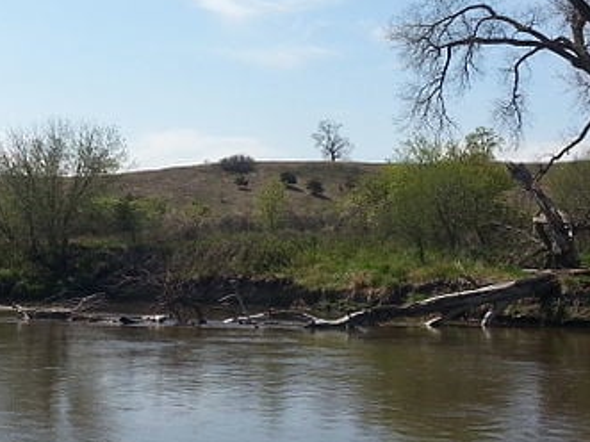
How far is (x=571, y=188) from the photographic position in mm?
42519

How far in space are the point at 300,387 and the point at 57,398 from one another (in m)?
4.25

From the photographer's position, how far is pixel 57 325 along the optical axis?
3147cm

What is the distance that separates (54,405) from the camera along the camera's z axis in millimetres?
17960

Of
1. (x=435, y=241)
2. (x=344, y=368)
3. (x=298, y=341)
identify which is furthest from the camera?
(x=435, y=241)

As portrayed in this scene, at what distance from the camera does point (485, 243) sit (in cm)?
3775

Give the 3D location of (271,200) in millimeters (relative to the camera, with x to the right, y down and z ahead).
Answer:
(-1095, -938, 52700)

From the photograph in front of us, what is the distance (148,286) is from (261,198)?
14.4 metres

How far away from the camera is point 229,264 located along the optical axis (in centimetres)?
4020

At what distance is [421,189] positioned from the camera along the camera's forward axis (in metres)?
38.1

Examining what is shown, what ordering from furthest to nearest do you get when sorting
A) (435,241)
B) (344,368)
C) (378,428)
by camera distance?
(435,241), (344,368), (378,428)

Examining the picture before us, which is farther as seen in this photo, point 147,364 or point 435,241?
point 435,241

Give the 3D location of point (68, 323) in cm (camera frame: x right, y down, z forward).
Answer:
(-642, 291, 3210)

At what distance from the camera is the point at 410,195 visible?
38.4 m

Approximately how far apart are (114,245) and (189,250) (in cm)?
355

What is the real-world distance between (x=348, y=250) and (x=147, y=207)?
1020 cm

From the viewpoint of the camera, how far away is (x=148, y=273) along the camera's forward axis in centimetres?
3992

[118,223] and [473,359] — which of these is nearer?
[473,359]

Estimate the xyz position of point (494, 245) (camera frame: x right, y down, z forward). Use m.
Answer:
(6.37, 0.77, 37.58)

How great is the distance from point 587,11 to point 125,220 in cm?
2062

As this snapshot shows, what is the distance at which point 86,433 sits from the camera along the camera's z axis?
15729 millimetres

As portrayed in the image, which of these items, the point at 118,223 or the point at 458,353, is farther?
the point at 118,223

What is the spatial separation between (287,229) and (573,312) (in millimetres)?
18527
